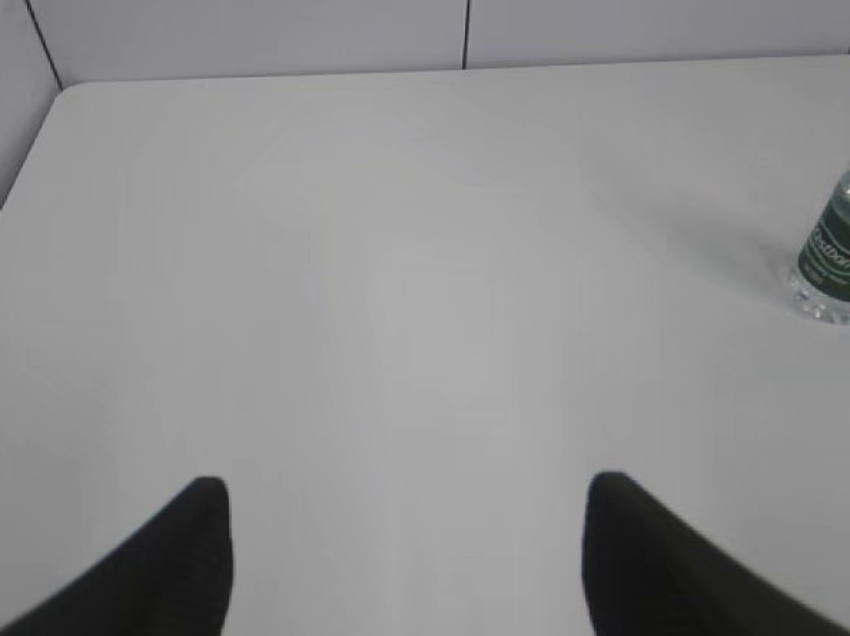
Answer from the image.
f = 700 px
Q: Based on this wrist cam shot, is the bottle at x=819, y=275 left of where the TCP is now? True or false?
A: false
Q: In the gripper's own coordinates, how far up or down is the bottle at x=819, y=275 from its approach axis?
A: down: 6.4 cm
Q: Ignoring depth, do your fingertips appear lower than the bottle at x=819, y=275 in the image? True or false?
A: true
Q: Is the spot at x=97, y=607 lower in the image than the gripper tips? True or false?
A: true
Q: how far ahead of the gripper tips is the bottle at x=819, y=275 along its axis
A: 34.9 cm
